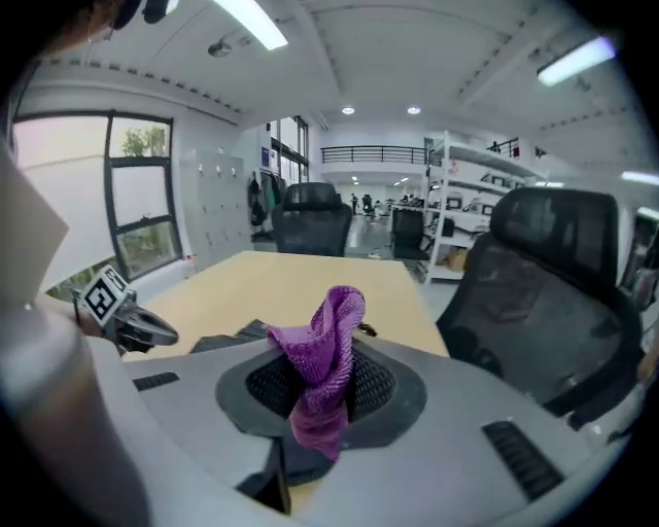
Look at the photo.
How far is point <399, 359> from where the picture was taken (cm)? I'd estimate 6.5 centimetres.
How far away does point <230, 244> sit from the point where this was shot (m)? Point <230, 244> sits about 2.186 metres away.
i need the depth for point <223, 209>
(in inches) It's 78.6 inches away.
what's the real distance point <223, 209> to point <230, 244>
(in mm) Straight line: 539 millimetres.
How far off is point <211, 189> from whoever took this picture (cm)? Roughly 173.5 centimetres from the viewpoint.
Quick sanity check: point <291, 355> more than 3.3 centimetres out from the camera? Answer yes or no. Yes
